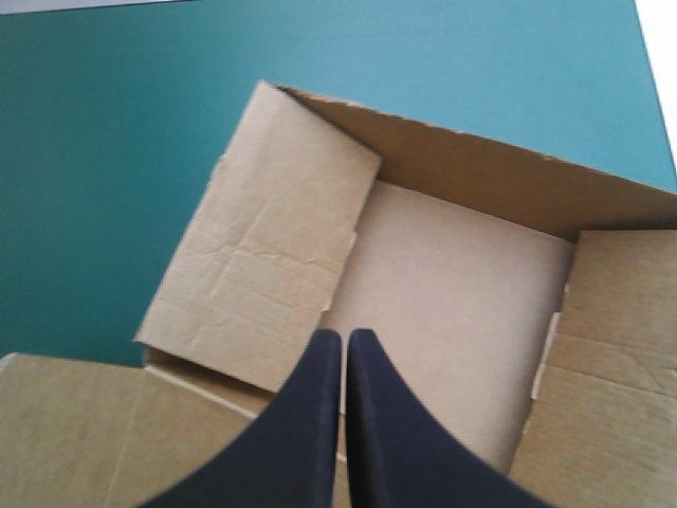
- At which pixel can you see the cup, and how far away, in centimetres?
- No cup in view, so I can't say.
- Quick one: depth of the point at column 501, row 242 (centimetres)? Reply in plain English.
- The estimated depth of the point at column 501, row 242 from the camera is 39.8 cm.
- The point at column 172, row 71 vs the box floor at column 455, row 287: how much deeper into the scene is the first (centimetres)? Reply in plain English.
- Along the viewing axis, the point at column 172, row 71 lies beyond the box floor at column 455, row 287 by 9.1 cm.
